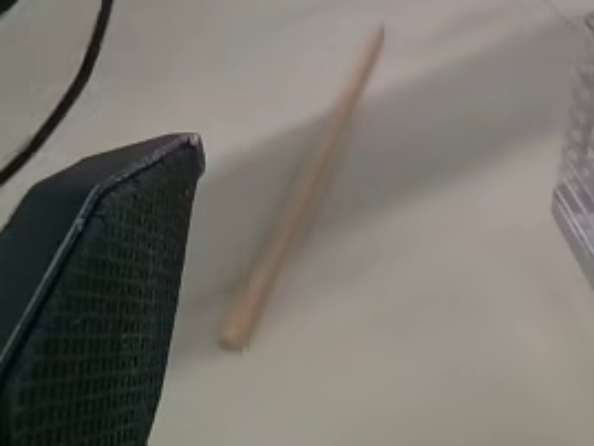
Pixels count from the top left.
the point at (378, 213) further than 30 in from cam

No

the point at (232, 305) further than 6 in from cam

Yes

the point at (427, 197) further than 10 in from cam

Yes

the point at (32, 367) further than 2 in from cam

Yes

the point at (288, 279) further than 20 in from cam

No

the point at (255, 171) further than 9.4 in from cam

Yes

